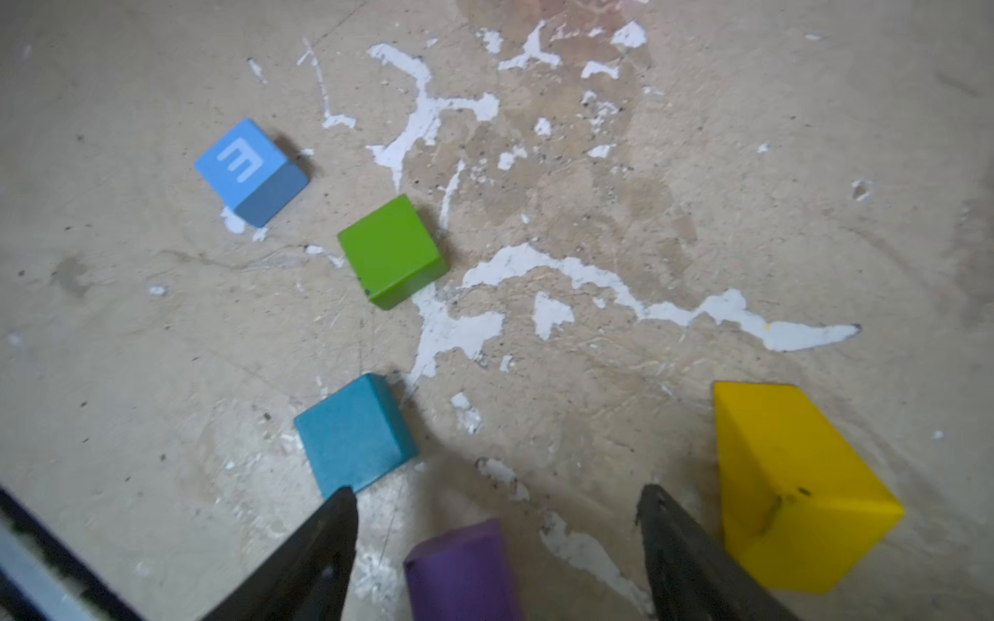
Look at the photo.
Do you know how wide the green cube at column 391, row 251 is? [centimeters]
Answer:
2.9 centimetres
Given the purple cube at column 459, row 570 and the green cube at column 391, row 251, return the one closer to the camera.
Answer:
the purple cube
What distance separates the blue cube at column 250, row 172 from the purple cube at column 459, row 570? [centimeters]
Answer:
15.4 centimetres
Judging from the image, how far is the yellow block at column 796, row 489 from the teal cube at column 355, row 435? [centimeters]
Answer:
12.5 centimetres
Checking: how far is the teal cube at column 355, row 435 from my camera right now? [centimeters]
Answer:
11.3 centimetres
